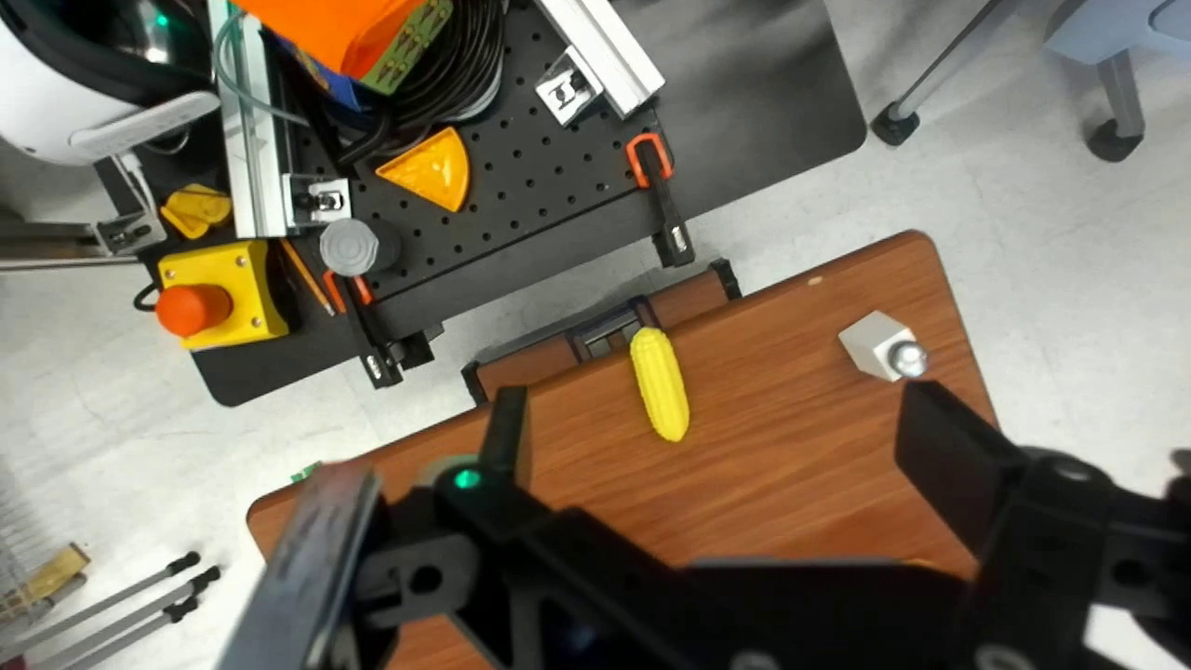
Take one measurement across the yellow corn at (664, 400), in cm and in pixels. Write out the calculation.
Actual span: about 9.1 cm
Edges: (646, 328), (675, 441)
Span in pixels = sqrt((675 - 646)^2 + (441 - 328)^2) = 117 px
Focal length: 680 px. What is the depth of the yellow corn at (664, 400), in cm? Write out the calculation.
Depth = focal length * actual span / span in pixels = 680 * 9.1 / 117 = 52.9 cm
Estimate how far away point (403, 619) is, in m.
0.115
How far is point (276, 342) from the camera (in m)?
0.585
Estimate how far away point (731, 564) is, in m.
0.096
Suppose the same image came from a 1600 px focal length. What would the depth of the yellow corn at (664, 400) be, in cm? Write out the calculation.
Depth = focal length * actual span / span in pixels = 1600 * 9.1 / 117 = 124.4 cm
